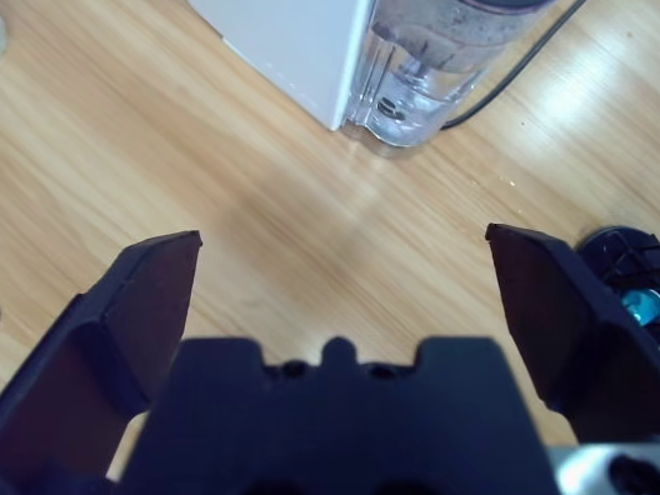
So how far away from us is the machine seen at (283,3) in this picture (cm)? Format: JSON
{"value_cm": 22.5}
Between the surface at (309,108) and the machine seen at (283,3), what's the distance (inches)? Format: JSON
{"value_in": 3.5}
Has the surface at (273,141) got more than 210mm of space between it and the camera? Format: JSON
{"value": true}
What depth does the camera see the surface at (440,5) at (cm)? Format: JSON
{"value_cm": 16.2}
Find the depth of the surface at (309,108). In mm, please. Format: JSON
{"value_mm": 308}
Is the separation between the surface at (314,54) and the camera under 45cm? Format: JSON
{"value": true}
